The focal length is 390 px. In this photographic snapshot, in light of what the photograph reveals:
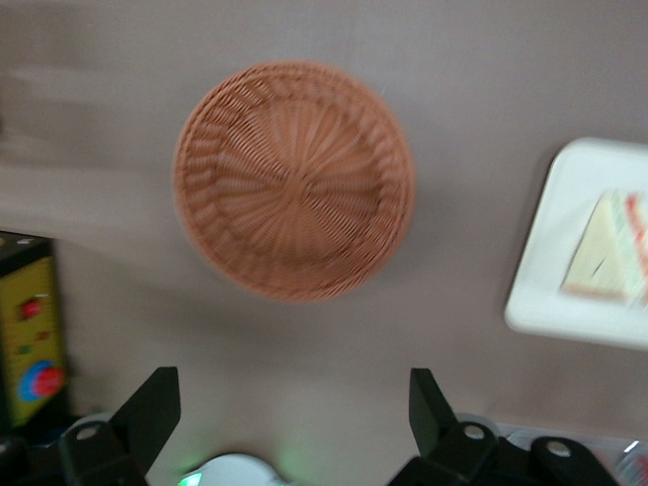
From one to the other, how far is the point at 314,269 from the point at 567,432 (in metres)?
0.505

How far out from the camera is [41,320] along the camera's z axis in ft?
1.866

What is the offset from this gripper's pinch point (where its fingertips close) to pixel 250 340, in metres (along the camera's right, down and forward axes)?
(-0.107, 0.093, 0.452)

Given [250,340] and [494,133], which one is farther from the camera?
[250,340]

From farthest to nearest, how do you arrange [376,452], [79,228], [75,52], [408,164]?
[376,452]
[79,228]
[75,52]
[408,164]

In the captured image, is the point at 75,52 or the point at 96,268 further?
the point at 96,268

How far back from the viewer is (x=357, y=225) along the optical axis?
1.725ft

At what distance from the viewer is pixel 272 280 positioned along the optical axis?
1.745ft

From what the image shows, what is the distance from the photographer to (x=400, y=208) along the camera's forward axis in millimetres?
474

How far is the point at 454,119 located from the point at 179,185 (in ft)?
1.148

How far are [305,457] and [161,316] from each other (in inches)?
13.87

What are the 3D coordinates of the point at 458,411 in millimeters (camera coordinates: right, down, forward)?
(215, 267, 639)

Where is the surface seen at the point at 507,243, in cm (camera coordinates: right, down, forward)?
(24.9, -0.7, 53.8)

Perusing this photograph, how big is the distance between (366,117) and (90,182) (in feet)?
1.279

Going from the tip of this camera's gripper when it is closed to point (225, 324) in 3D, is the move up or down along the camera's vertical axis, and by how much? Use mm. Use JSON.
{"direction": "down", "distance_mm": 66}

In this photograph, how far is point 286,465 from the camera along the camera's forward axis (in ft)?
2.298

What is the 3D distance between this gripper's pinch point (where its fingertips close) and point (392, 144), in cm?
34.4

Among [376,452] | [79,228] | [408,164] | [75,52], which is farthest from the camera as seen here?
[376,452]

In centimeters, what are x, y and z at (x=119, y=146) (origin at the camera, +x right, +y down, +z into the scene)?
(-27.8, -13.7, 52.5)

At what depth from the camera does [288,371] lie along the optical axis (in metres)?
0.631

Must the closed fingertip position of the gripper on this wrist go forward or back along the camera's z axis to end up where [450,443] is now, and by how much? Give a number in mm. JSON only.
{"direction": "back", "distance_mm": 64}

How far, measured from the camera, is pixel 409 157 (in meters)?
0.450

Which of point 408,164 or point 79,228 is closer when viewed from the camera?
point 408,164

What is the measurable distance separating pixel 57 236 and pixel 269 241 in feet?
1.050

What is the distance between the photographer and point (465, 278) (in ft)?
1.837

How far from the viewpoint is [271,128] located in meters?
0.495

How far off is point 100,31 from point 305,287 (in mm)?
406
